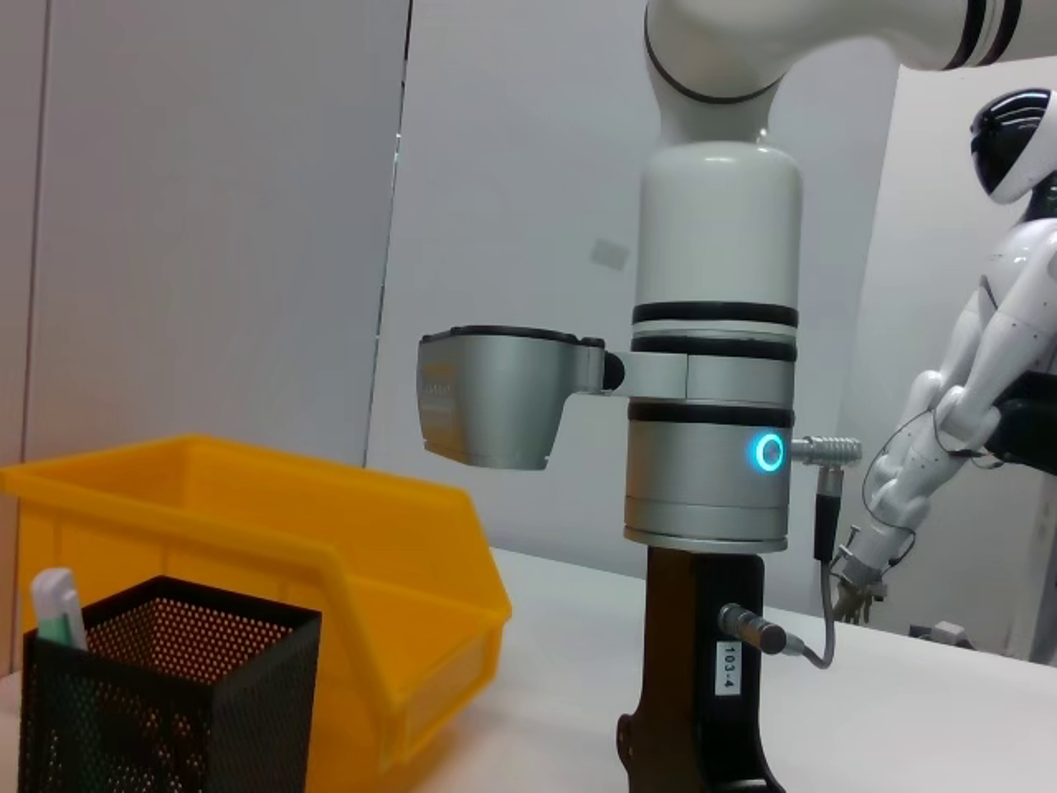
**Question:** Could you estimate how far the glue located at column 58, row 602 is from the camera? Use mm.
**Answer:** 329

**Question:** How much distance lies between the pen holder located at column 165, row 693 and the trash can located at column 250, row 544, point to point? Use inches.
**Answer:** 5

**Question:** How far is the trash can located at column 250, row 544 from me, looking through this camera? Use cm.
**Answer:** 43

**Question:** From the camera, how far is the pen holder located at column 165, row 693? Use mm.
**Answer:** 312

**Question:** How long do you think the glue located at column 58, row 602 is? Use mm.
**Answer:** 26

